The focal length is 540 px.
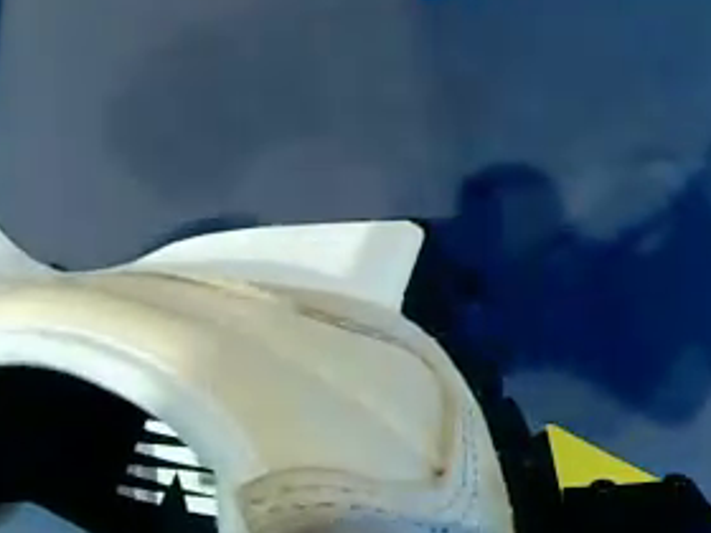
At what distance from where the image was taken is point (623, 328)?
12.92 inches

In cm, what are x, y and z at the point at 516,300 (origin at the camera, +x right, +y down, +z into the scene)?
(10.5, 2.3, 33.8)

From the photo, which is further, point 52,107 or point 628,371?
point 52,107

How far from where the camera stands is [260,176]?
0.360 m

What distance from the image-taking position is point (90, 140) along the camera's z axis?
0.381 m

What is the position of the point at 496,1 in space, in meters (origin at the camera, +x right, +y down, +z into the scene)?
(0.089, -0.183, 0.326)

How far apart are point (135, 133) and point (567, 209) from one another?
1.043 feet

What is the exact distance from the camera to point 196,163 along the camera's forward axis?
367mm

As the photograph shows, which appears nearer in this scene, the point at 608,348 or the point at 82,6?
the point at 608,348

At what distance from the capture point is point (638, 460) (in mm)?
331

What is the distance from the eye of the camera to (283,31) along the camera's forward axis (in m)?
0.351

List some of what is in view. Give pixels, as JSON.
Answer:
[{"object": "shoe", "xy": [285, 447]}]

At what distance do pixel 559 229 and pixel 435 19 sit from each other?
168mm

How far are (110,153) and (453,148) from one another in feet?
0.854

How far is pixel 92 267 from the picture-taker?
1.272ft

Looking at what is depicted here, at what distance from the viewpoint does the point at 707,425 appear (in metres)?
0.322

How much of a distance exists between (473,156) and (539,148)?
0.146ft

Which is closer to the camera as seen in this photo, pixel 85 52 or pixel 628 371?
pixel 628 371
